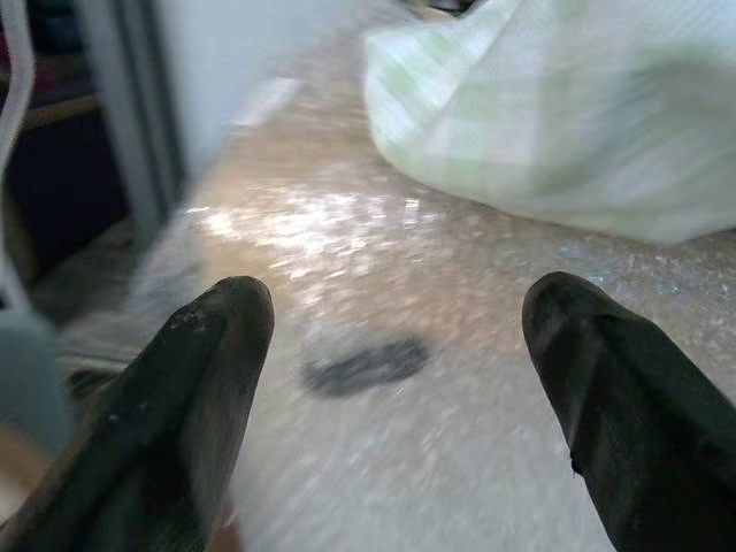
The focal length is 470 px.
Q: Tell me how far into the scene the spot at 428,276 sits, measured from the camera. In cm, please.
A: 18 centimetres
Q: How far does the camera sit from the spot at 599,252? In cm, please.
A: 16 centimetres
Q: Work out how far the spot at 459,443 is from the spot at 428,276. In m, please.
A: 0.08 metres
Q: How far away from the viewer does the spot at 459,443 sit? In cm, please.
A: 21 centimetres
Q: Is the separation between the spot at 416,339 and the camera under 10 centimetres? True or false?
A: false
